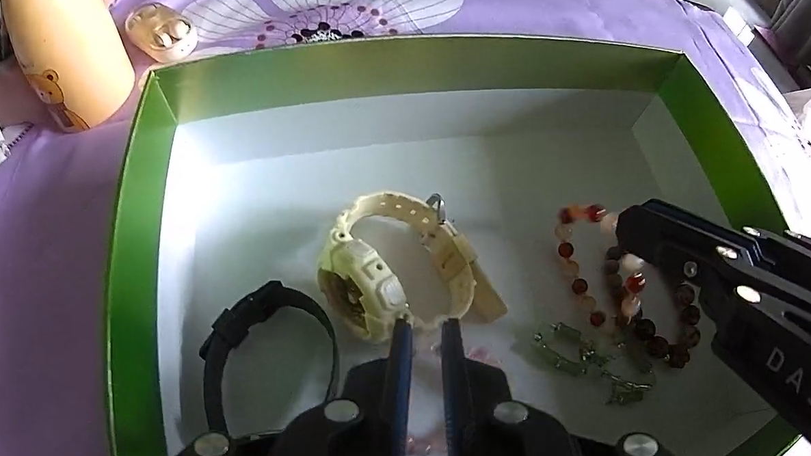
(1) Please check if the cream watch's width goes beyond 10 centimeters.
Solution: No
